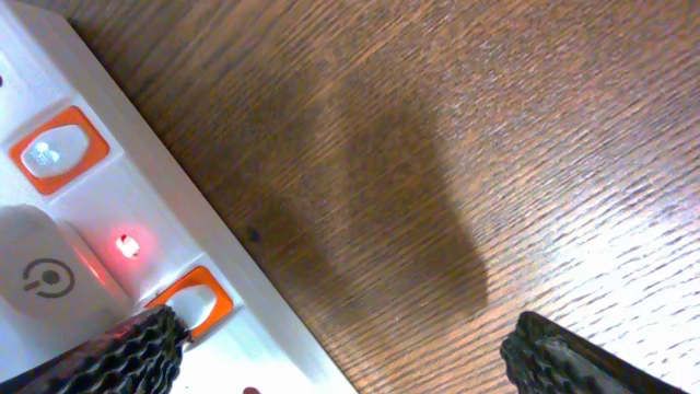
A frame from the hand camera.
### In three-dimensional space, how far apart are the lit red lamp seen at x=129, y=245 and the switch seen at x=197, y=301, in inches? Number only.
0.9

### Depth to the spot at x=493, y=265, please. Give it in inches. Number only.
4.1

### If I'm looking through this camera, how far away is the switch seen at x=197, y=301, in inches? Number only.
3.8

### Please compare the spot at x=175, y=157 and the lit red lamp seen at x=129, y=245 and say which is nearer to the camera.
lit red lamp seen at x=129, y=245

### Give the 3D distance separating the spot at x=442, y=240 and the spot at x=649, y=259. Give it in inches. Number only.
2.2

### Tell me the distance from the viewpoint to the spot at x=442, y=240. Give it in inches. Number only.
4.2

